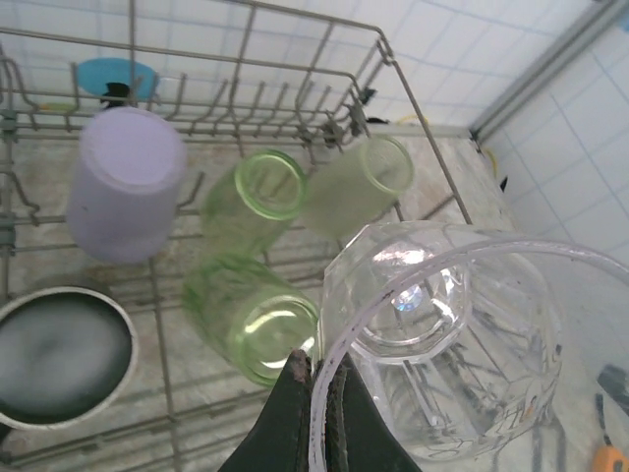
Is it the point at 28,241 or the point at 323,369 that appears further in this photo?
the point at 28,241

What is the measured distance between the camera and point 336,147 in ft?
1.703

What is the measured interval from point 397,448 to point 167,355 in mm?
338

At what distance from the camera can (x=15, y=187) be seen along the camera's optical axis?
354mm

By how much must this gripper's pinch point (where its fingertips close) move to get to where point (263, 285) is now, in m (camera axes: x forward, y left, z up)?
(0.150, 0.033, 0.003)

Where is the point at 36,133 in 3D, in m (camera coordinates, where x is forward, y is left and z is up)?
(0.391, 0.284, 0.107)

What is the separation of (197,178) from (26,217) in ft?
0.557

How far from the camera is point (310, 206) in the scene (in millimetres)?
397

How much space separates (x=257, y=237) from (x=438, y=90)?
0.457 meters

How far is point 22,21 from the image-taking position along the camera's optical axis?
1.161 ft

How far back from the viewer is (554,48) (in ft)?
1.978

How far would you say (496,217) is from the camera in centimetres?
62.7

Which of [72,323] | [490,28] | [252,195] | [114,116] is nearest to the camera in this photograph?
[72,323]

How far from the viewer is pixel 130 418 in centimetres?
31.6

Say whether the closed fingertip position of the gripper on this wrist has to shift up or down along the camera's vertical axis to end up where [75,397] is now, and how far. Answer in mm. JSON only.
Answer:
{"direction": "down", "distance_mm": 57}

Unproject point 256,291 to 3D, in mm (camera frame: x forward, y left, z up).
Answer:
(241, 36, -33)

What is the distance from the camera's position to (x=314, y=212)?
0.396m

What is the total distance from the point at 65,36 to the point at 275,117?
252mm

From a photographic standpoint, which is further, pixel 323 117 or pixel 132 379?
pixel 323 117

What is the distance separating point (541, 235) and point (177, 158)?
2.154 ft

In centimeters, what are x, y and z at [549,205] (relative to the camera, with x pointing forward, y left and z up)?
(66.2, -41.0, 5.7)

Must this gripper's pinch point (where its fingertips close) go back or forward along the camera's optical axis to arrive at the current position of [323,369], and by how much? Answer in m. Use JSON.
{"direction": "back", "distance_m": 0.019}

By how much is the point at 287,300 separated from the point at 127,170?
124 mm

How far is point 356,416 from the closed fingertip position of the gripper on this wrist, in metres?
0.031

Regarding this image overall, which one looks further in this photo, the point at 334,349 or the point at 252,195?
the point at 252,195

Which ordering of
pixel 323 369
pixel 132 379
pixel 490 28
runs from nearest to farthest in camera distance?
pixel 323 369, pixel 132 379, pixel 490 28

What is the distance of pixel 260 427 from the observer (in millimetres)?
60
